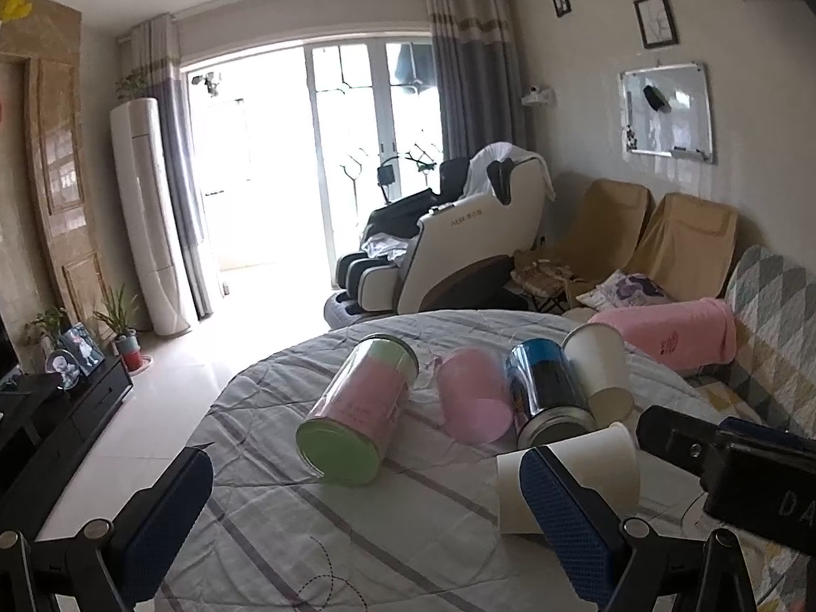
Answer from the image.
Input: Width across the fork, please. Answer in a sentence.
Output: I don't see a fork.
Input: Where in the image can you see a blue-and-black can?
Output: (x=547, y=392)
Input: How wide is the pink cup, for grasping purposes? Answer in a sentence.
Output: Width-wise, the pink cup comes in at 2.3 inches.
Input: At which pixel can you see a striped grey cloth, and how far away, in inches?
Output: (x=372, y=579), 7.7 inches
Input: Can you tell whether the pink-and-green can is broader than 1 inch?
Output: Yes.
